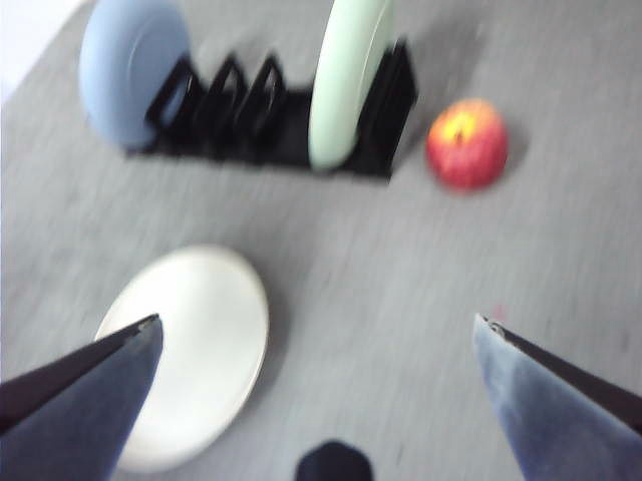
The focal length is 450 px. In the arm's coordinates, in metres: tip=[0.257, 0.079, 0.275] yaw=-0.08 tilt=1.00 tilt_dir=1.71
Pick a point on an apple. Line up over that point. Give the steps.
Apple: pixel (466, 142)
Going straight down, the gripper lands at: (435, 458)
Error right in the image ≈ 0.064 m
Error up in the image ≈ 0.236 m
Image right, in the arm's axes = (cos(yaw), sin(yaw)) = (cos(-0.08), sin(-0.08)) = (0.997, -0.080)
Image up, in the arm's axes = (-sin(yaw), cos(yaw)) = (0.080, 0.997)
Move = error right × image right + error up × image up = 0.064 × (0.997, -0.080) + 0.236 × (0.080, 0.997) = (0.083, 0.230) m
Goal = tip + move = (0.257, 0.079) + (0.083, 0.230) = (0.340, 0.309) m
Length of the move = √(0.083² + 0.230²) = 0.245 m
Lined up already (within 0.02 m)? 0.245 ≥ 0.02, so no
